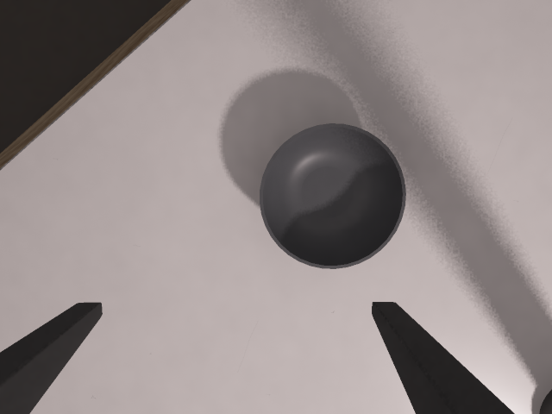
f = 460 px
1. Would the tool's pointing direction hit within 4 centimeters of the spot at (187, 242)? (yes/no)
no
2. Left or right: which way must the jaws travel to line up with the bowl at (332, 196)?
right
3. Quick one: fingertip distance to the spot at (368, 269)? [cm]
33.9 centimeters
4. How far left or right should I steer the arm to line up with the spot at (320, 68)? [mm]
56 millimeters to the right
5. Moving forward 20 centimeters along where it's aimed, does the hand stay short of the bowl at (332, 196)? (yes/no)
yes
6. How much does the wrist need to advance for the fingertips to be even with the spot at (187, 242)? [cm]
31.0 centimeters
